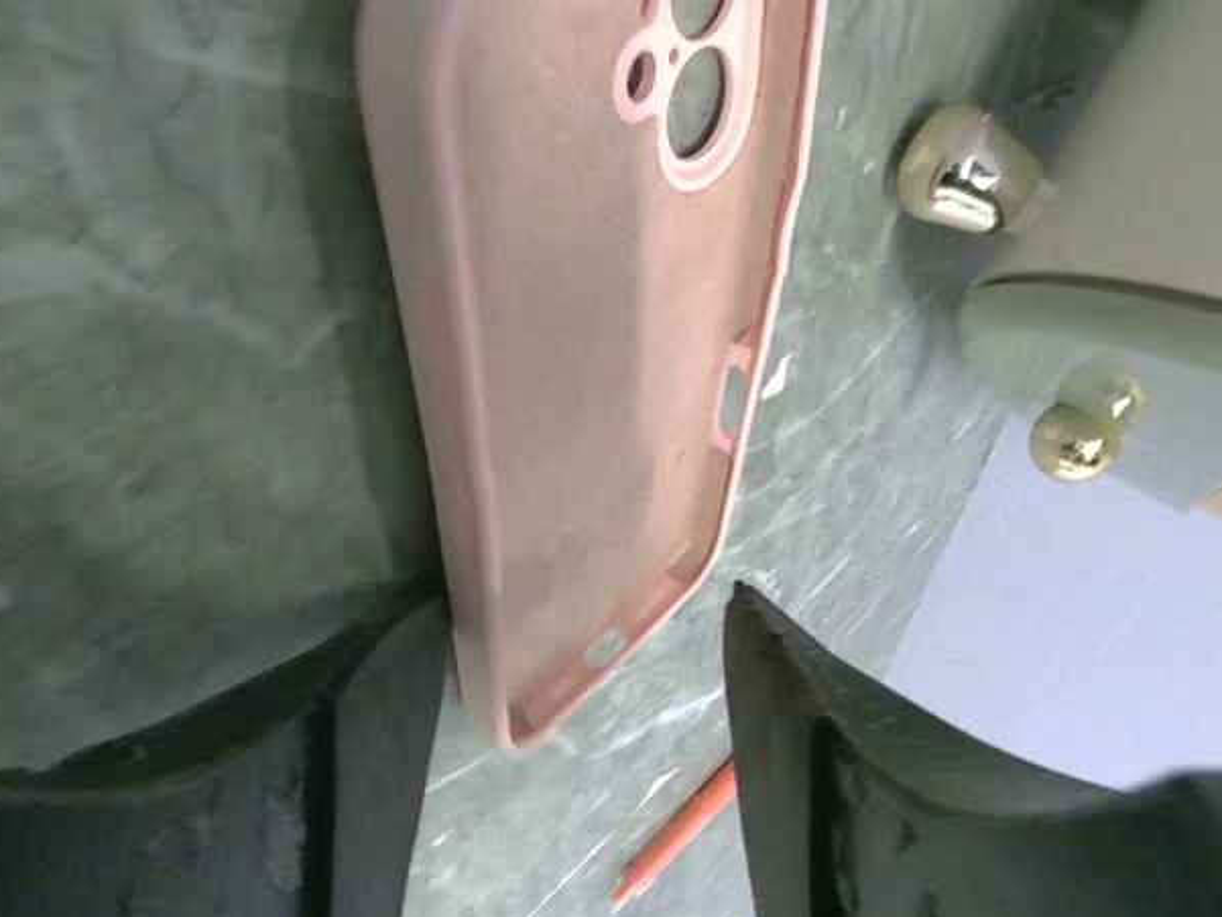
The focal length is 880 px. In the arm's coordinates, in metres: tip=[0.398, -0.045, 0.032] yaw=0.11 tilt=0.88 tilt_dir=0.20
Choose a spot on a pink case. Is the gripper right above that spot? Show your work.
Pink case: pixel (586, 249)
Where the gripper would land: (516, 550)
Offset right in the image ~ 0.020 m
Offset up in the image ~ 0.050 m
Image right, in the arm's axes = (cos(yaw), sin(yaw)) = (cos(0.11), sin(0.11)) = (0.994, 0.110)
Image up, in the arm's axes = (-sin(yaw), cos(yaw)) = (-0.110, 0.994)
Move = offset right * image right + offset up * image up = 0.020 * (0.994, 0.110) + 0.050 * (-0.110, 0.994) = (0.014, 0.052) m
Target = tip + move = (0.398, -0.045) + (0.014, 0.052) = (0.412, 0.007) m
Length of the move = sqrt(0.014**2 + 0.052**2) = 0.054 m
Lined up (within 0.02 m)? 0.054 >= 0.02, so no
